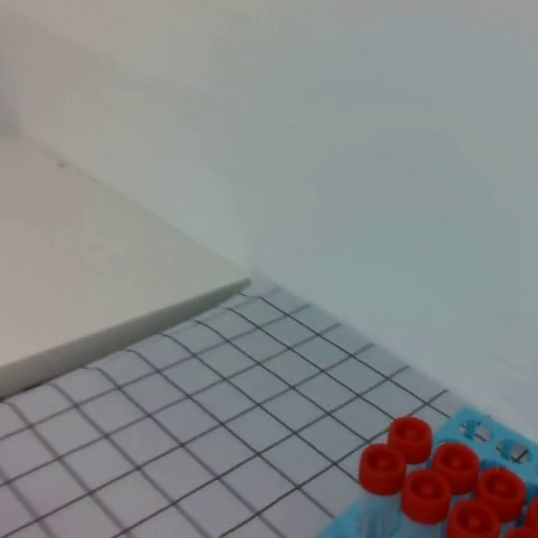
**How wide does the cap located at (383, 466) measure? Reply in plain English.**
Measured across, the cap located at (383, 466) comes to 1.1 inches.

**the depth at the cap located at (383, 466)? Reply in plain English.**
The cap located at (383, 466) sits 17.5 inches from the camera.

